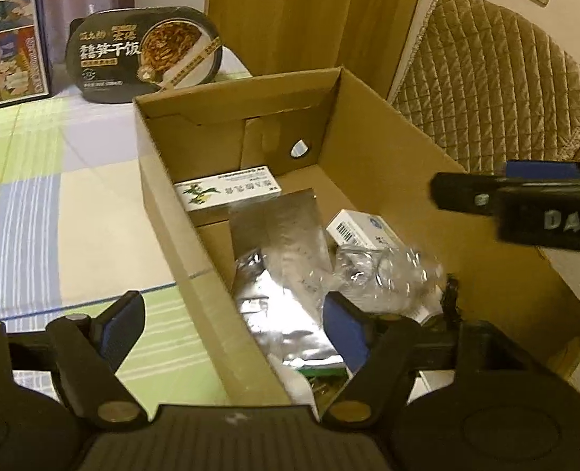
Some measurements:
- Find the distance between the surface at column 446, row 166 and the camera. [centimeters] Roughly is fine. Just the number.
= 31
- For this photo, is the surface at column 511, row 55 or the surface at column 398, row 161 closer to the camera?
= surface at column 398, row 161
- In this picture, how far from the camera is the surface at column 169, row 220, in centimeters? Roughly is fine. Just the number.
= 26
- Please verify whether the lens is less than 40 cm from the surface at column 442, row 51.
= no
